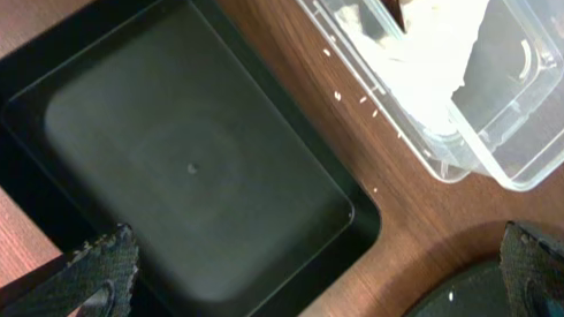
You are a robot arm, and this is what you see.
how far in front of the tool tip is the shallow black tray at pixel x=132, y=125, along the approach 7.5 inches
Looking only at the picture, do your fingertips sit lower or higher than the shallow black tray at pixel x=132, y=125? lower
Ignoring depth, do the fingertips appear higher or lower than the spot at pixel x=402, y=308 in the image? higher
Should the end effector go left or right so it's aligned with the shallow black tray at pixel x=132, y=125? left
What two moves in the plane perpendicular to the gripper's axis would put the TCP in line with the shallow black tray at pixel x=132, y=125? 5.9 inches to the left, 2.7 inches down
